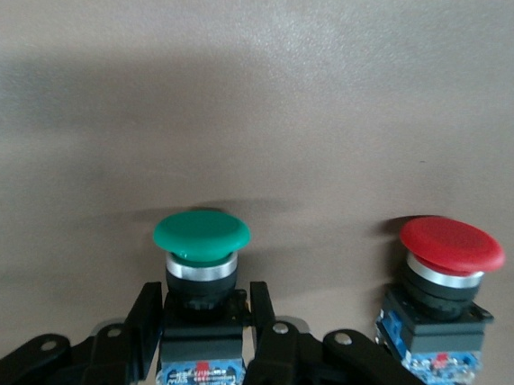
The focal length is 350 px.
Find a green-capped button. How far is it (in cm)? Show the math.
Location: (202, 237)
Opposite edges: (153, 237), (250, 237)
Span in pixels = 250 - 153 = 97 px
Actual span ~ 3.8 cm
Distance from the camera = focal length * actual span / span in pixels = 350 * 3.8 / 97 = 13.7 cm
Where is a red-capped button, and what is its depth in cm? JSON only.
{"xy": [453, 247], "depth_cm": 14.4}
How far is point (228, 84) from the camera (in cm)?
13.9
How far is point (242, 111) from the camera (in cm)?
14.2
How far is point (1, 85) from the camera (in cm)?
13.5
